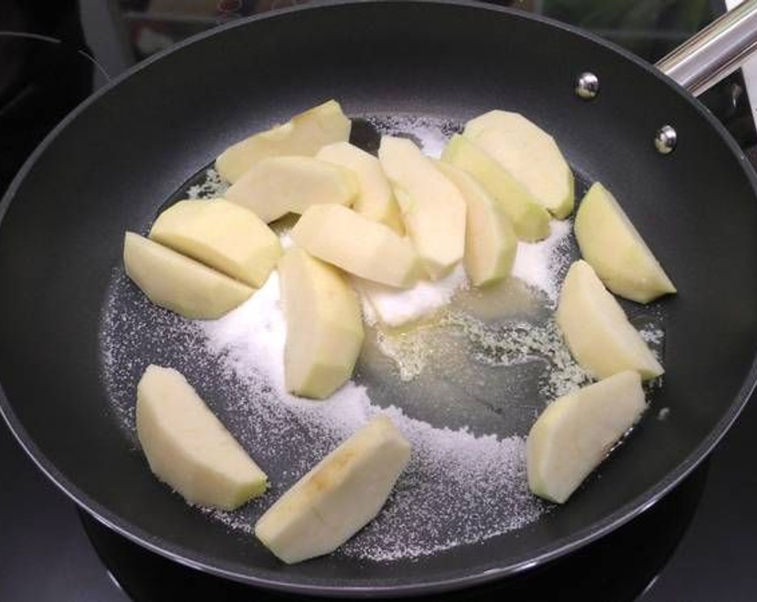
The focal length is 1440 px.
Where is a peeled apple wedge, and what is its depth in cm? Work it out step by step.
Pixel: (337, 494)
Edges: (273, 552), (402, 435)
Size in pixels = sqrt((402 - 273)^2 + (552 - 435)^2) = 174 px
True size ≈ 6.2 cm
Depth = focal length * true size / size in pixels = 1440 * 6.2 / 174 = 51.3 cm
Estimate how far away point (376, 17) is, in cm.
67.2
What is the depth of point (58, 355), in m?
0.587
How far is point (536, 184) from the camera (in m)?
0.628
